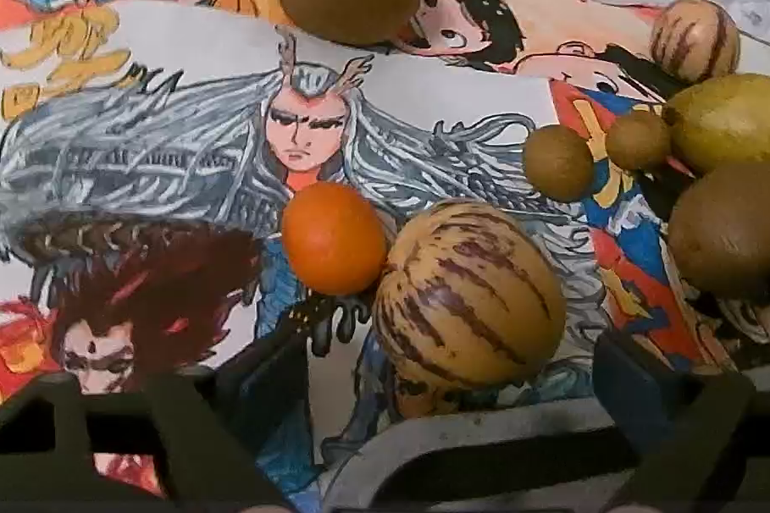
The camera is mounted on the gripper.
Question: Judging by the image, how wide do you think the orange @ [334, 240] is?
[A] 0.029 metres
[B] 0.111 metres
[C] 0.057 metres
Answer: [A]

Question: Width of the round brown striped fruit @ [470, 309] please.
[A] 0.017 metres
[B] 0.082 metres
[C] 0.029 metres
[D] 0.049 metres
Answer: [D]

Question: Please estimate how far the orange @ [334, 240] lies from the round brown striped fruit @ [470, 309].
[A] 0.006 metres
[B] 0.024 metres
[C] 0.012 metres
[D] 0.049 metres
Answer: [D]

